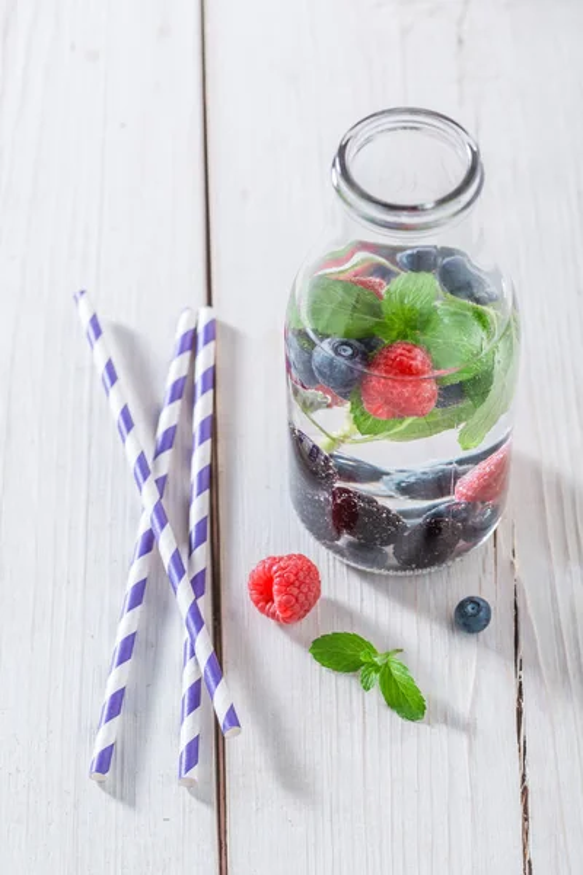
[request] Looking at the raspberry near 400,382, how wide is it?
[reply] roughly 2.2 cm
[request] If I'm looking through this camera, how far away is the clear glass?
[reply] roughly 55.4 cm
[request] Planning a pinch grasp on the clear glass: how wide is it?
[reply] roughly 6.6 cm
[request] What's your best estimate of how long the clear glass is?
[reply] roughly 13.3 cm
[request] Let's figure out how wide the purple striped straw near 200,538 is.
[reply] roughly 0.6 cm
